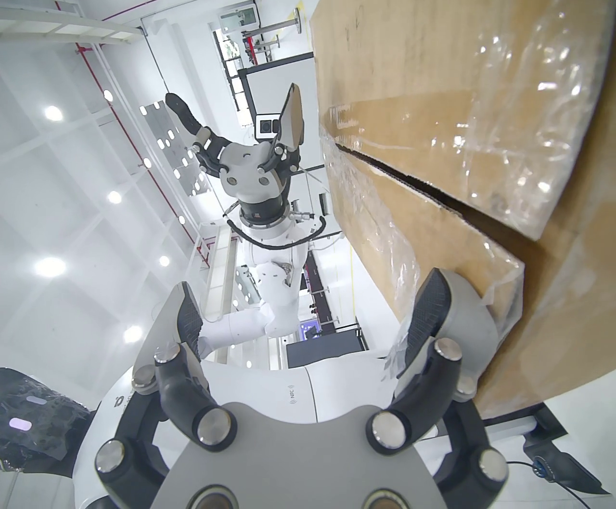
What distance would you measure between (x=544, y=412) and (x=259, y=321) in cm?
68.1

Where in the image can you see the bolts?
(385, 426)

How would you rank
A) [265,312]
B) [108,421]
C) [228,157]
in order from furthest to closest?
[265,312] → [108,421] → [228,157]

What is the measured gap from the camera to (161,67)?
466.7cm

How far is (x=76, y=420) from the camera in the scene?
0.411 m

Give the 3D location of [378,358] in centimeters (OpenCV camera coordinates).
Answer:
(14.1, 21.0, 47.7)

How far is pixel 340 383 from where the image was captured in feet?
1.449

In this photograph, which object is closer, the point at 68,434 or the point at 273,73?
the point at 68,434

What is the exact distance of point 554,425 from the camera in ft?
1.567

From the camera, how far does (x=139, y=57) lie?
4531 millimetres

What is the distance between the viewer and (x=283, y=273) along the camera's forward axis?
40.8cm

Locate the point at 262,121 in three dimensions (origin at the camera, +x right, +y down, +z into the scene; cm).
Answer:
(-6.6, -18.6, 32.3)

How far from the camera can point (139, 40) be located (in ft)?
14.250

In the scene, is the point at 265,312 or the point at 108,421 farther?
the point at 265,312

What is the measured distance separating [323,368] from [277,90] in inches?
32.18

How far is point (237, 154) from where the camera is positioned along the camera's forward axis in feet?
0.865

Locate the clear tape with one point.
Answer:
(524, 120)

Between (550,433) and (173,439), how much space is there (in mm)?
778

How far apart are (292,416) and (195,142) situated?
437mm
